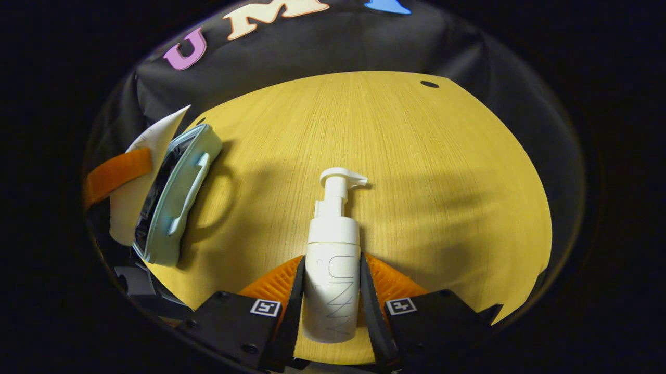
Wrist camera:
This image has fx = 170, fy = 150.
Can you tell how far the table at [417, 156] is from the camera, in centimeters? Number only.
20.3
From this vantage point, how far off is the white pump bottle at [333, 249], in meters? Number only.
0.122
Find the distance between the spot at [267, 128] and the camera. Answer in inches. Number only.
12.1
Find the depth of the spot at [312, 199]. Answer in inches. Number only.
7.6
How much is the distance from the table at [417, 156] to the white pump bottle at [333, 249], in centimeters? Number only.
17.6
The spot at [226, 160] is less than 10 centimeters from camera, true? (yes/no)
No
